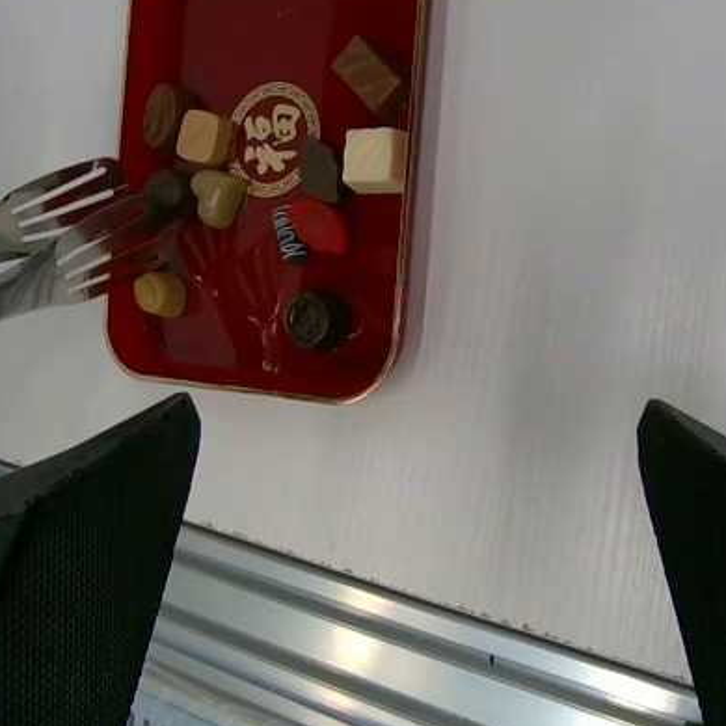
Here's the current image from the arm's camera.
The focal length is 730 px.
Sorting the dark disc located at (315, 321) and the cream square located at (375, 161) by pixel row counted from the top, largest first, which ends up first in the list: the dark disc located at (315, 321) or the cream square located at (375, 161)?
the dark disc
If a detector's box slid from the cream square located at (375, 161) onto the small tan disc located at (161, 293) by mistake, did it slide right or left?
left
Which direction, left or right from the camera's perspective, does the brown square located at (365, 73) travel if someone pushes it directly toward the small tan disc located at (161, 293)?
left
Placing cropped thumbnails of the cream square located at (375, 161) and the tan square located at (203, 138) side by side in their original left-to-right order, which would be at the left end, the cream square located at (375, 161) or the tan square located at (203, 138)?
the tan square
